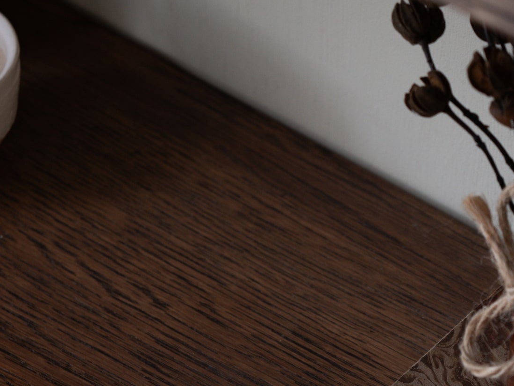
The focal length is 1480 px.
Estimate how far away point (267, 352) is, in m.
0.878
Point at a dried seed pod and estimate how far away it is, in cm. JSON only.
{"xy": [418, 21], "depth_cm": 65.9}
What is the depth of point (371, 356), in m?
0.875
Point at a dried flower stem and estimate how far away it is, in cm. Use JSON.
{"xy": [477, 121], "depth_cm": 65.8}
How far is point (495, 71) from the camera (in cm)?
59.9
